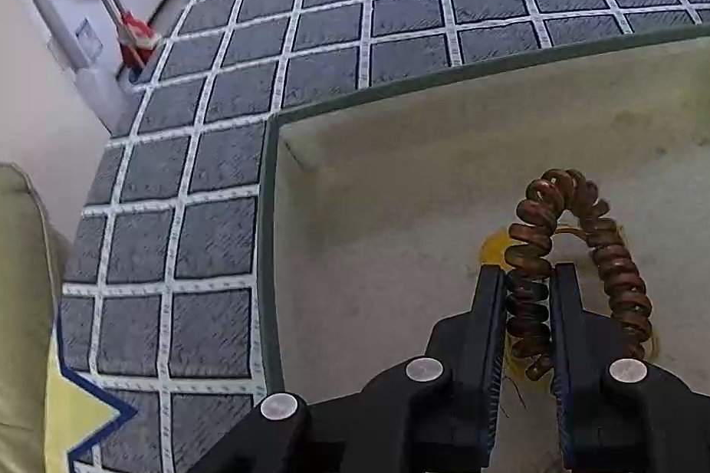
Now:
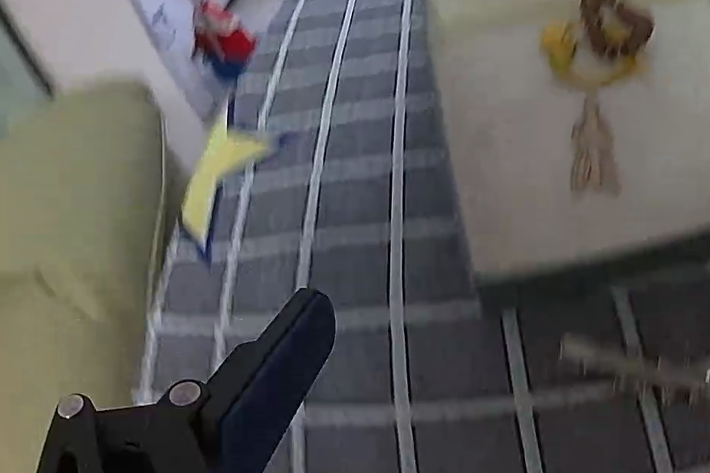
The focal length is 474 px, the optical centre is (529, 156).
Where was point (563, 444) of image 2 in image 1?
out of view
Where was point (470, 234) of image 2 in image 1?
out of view
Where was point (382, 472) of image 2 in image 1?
out of view
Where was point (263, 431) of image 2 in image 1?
on the gripper
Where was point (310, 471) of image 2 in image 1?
out of view
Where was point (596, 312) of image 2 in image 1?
out of view
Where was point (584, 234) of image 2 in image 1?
out of view
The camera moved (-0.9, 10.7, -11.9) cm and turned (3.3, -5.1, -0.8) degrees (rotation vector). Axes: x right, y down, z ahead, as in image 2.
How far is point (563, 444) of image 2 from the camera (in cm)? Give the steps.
Same point in image 1: out of view, so can't triangulate
Depth ≈ 13.9 cm
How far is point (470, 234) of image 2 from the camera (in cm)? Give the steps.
Same point in image 1: out of view, so can't triangulate
Depth ≈ 15.9 cm
